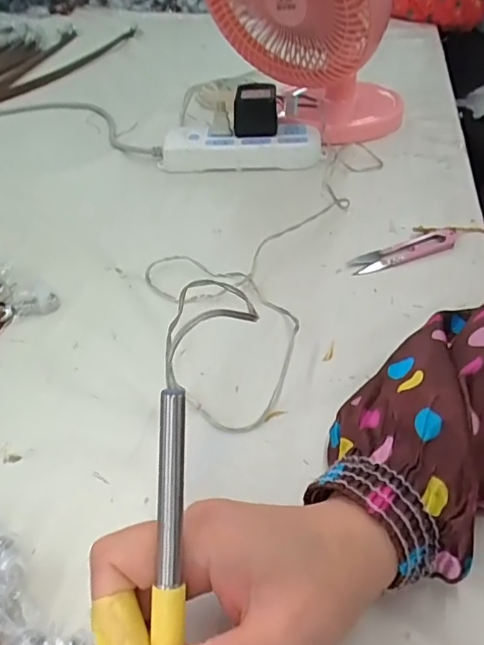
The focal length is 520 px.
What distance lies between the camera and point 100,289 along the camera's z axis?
438 mm

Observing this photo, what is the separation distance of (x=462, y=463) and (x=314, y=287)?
8.79 inches

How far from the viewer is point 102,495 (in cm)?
29.1

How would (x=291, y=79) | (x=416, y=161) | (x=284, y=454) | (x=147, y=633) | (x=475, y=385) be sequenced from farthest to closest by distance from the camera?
1. (x=291, y=79)
2. (x=416, y=161)
3. (x=284, y=454)
4. (x=475, y=385)
5. (x=147, y=633)

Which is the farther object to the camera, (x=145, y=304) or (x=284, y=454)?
(x=145, y=304)

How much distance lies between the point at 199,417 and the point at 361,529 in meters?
0.14

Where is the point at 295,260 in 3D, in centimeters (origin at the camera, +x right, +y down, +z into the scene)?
(4.6, -5.4, 44.7)

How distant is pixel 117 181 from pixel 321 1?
29.9 cm

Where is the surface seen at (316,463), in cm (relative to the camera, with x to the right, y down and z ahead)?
(4.4, 8.3, 30.4)

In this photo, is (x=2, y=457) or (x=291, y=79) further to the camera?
(x=291, y=79)

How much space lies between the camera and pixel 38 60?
101.5 cm

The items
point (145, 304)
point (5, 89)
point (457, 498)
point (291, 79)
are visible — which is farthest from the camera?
point (5, 89)

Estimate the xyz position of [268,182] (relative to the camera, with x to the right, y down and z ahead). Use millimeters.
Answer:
(31, -164, 603)

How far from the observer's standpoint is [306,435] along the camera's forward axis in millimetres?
317

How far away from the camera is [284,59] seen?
2.123 feet

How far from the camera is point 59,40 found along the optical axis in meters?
1.09

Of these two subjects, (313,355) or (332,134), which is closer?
(313,355)

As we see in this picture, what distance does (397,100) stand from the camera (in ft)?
2.20

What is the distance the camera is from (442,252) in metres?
0.45

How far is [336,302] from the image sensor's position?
1.331ft

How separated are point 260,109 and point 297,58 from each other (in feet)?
0.32

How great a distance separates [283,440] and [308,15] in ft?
1.66

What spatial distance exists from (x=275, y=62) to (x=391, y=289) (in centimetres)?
37.5
